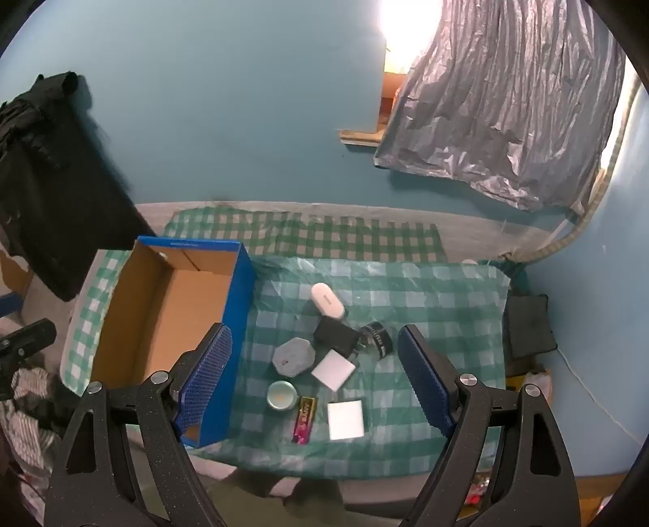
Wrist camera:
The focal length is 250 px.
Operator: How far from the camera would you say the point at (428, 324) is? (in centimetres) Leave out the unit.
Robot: 40.7
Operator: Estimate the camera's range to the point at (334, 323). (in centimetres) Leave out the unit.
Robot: 37.8
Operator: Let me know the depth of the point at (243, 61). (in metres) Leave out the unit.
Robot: 0.477
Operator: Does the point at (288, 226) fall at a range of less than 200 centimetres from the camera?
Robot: yes
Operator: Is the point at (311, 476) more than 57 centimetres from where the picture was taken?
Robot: no
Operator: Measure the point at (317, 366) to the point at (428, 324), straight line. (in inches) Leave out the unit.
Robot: 8.3
